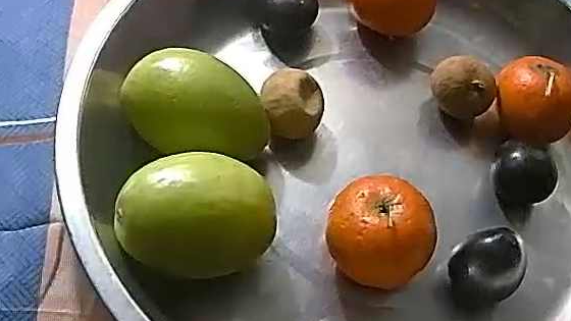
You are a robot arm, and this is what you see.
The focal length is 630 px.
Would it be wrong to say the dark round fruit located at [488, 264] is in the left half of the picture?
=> yes
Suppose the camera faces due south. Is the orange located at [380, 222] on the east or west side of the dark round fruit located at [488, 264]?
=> east
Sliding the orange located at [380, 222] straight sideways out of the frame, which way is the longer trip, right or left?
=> left
